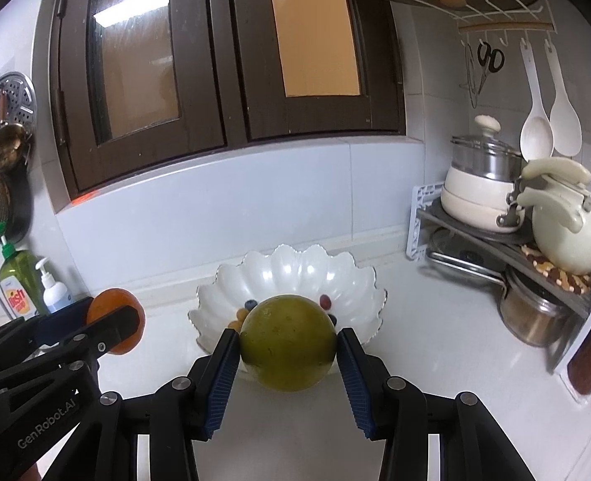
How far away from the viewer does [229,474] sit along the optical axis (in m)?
0.182

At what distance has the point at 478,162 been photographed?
12.78 inches

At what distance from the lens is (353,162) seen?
0.464 metres

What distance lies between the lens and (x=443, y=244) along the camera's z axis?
0.495m

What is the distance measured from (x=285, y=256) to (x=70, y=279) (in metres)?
0.479

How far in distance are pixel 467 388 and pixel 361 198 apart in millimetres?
389

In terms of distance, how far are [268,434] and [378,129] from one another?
592 mm

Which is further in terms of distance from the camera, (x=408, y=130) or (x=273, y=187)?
(x=408, y=130)

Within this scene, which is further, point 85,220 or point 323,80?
point 323,80

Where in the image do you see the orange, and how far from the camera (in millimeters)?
[114, 302], 129 millimeters

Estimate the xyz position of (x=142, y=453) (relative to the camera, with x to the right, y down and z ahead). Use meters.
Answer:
(-0.189, 0.256, 0.191)

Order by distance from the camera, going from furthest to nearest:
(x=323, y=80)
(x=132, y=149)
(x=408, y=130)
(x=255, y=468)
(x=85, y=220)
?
(x=408, y=130), (x=323, y=80), (x=132, y=149), (x=85, y=220), (x=255, y=468)

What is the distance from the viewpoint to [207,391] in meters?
0.069

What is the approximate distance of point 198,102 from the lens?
407 mm

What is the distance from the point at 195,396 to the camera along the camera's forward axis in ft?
0.221

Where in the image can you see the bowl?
(285,270)

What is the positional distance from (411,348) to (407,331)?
0.035m

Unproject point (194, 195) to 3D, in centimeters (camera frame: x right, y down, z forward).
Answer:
(-17.2, -8.0, 41.5)

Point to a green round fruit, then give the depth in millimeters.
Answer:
(288, 342), 101 millimeters

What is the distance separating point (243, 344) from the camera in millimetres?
109
